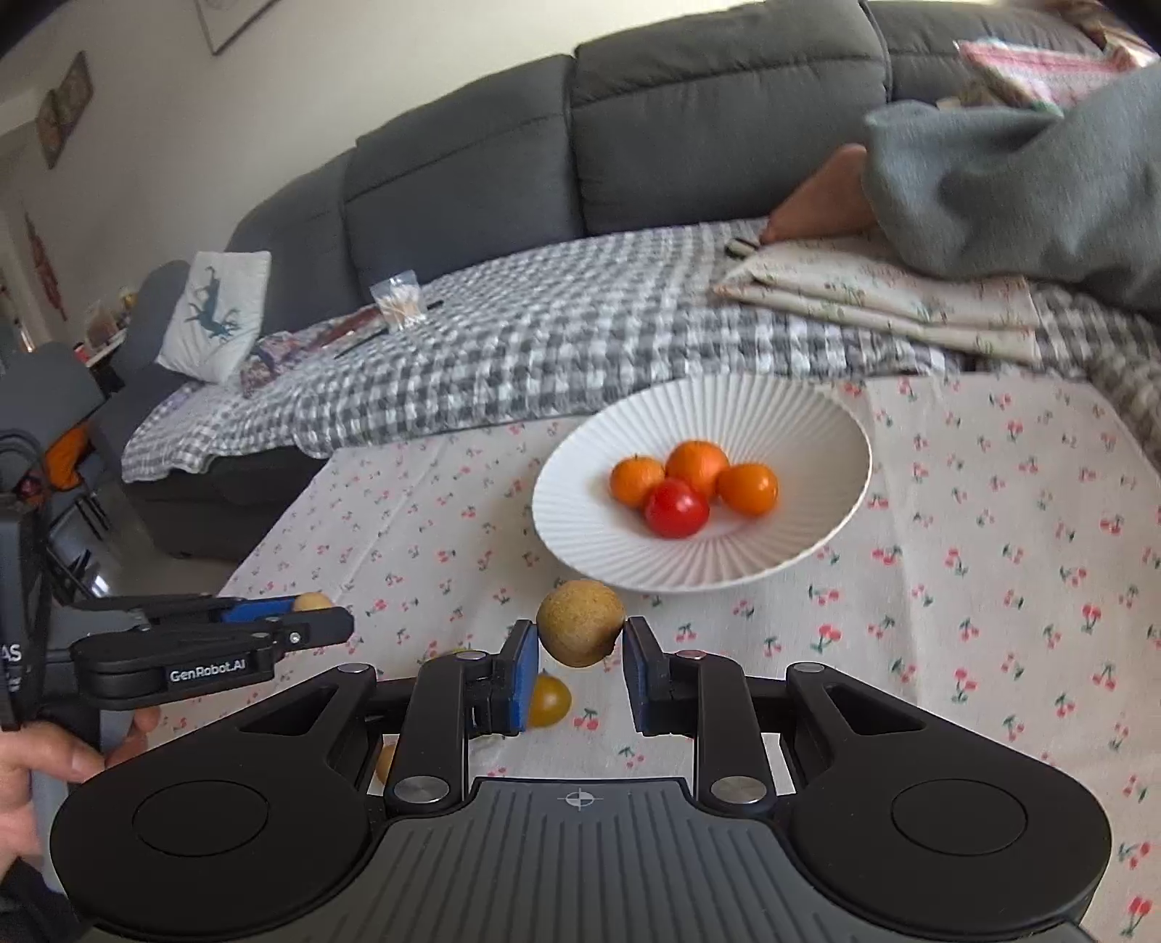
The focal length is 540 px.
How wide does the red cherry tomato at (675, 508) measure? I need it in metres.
roughly 0.036m
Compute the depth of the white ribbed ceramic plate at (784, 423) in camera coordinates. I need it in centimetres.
roughly 35.6cm
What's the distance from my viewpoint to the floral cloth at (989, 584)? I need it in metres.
roughly 0.229m
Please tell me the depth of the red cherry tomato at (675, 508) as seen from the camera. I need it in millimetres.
roughly 315mm
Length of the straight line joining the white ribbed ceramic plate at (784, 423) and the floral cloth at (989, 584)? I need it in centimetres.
roughly 17.9cm
